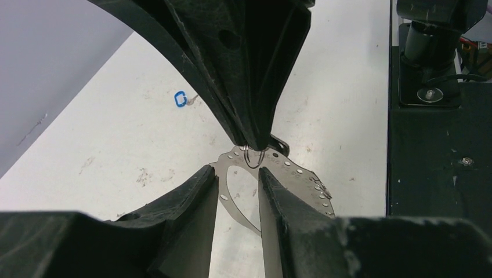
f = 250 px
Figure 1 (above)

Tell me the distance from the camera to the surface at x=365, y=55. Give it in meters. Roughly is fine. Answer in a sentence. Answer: The distance between the camera and the surface at x=365, y=55 comes out to 0.43 m.
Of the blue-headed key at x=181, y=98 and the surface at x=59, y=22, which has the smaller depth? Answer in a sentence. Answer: Of the blue-headed key at x=181, y=98 and the surface at x=59, y=22, the lower depth value goes to the blue-headed key at x=181, y=98.
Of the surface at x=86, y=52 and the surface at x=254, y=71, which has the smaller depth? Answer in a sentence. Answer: Looking at the surface at x=86, y=52 and the surface at x=254, y=71, what sits nearer the lens is the surface at x=254, y=71.
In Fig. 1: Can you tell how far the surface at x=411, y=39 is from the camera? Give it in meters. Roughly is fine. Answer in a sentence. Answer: The image puts the surface at x=411, y=39 at a depth of 0.35 m.
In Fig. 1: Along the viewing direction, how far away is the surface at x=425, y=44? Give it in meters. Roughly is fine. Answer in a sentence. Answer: The z-distance from the camera to the surface at x=425, y=44 is 0.34 m.
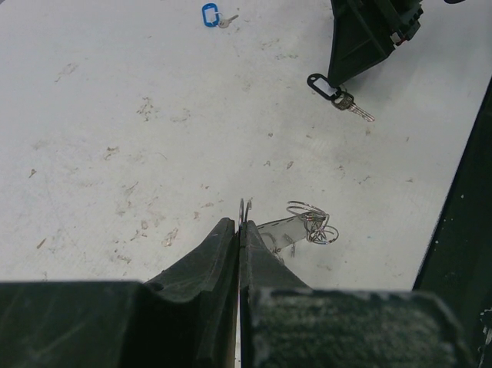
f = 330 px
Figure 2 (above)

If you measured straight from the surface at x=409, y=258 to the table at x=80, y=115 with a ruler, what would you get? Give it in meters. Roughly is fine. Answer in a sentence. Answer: Measured in 3D, the distance from the surface at x=409, y=258 to the table at x=80, y=115 is 0.41 m.
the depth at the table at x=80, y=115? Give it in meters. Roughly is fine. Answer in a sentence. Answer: The distance from the camera to the table at x=80, y=115 is 0.42 m.
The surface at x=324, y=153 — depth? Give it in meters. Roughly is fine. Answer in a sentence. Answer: The depth of the surface at x=324, y=153 is 0.36 m.
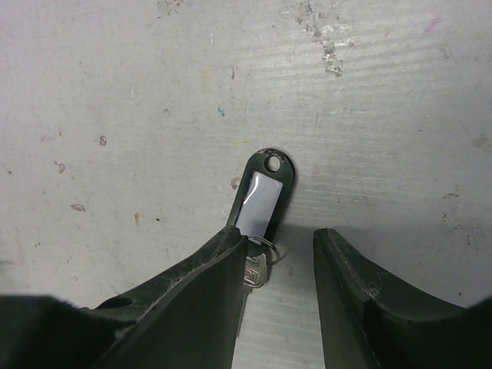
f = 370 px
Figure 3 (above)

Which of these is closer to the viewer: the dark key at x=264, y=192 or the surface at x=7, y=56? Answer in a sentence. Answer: Of the two, the dark key at x=264, y=192 and the surface at x=7, y=56, the one nearest the camera is the dark key at x=264, y=192.
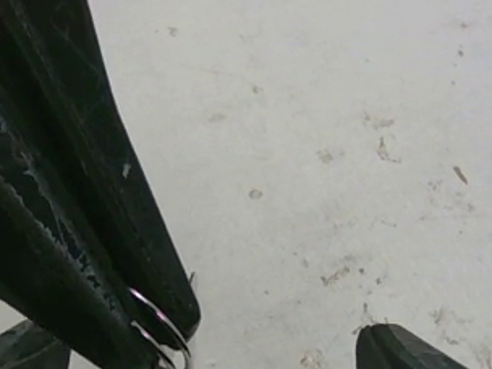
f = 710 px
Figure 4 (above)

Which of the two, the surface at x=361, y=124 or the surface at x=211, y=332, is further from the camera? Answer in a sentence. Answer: For the surface at x=361, y=124 versus the surface at x=211, y=332, the deeper object is the surface at x=361, y=124.
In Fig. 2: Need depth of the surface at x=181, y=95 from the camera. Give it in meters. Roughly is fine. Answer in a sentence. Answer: The depth of the surface at x=181, y=95 is 0.42 m.
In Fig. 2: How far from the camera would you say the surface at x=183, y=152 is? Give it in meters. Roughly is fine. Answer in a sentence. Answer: From the lens, the surface at x=183, y=152 is about 0.38 m away.
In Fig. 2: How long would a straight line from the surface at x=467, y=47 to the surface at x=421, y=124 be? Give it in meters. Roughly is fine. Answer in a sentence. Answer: In the real scene, the surface at x=467, y=47 and the surface at x=421, y=124 are separated by 0.14 m, point to point.
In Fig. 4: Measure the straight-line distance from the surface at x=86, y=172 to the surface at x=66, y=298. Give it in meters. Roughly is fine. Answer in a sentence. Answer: The distance from the surface at x=86, y=172 to the surface at x=66, y=298 is 0.02 m.
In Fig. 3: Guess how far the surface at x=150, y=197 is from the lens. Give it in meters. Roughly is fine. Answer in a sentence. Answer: Seen from the camera, the surface at x=150, y=197 lies at a depth of 0.19 m.
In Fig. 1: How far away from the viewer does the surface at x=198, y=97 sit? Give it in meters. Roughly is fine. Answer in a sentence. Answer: The surface at x=198, y=97 lies at roughly 0.49 m from the camera.
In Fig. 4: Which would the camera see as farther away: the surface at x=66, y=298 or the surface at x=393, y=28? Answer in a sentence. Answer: Between the surface at x=66, y=298 and the surface at x=393, y=28, the greater distance from the camera belongs to the surface at x=393, y=28.
